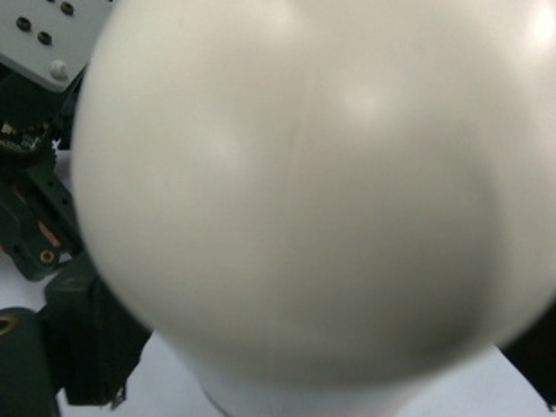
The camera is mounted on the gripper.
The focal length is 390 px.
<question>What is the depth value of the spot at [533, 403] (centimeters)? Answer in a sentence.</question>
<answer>As far as I can tell, the spot at [533, 403] is 17.5 cm from the camera.</answer>
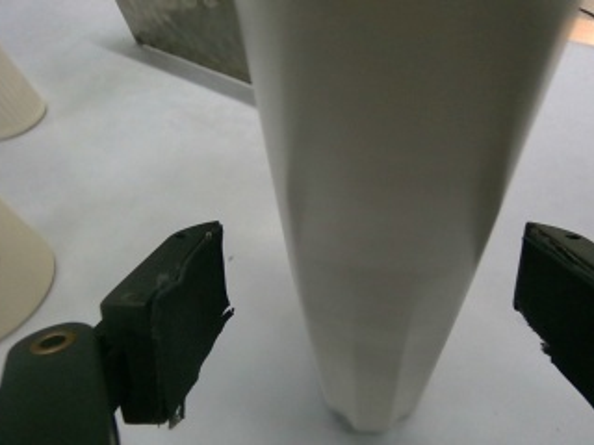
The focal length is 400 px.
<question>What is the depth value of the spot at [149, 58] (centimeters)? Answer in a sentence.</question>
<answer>As far as I can tell, the spot at [149, 58] is 38.6 cm from the camera.</answer>
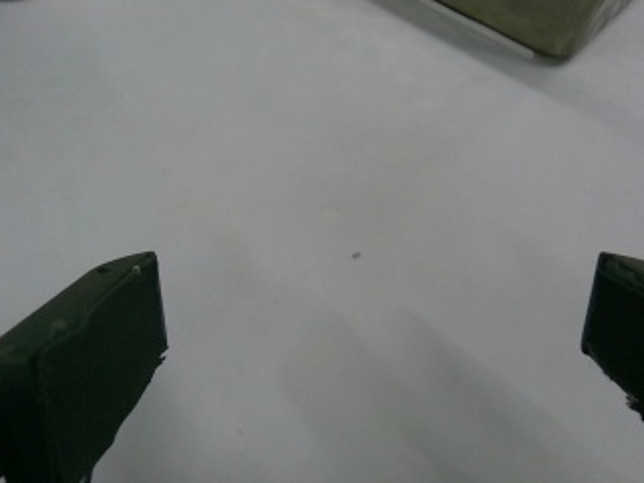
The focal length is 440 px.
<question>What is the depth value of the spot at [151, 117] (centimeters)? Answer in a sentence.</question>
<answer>As far as I can tell, the spot at [151, 117] is 18.4 cm from the camera.</answer>
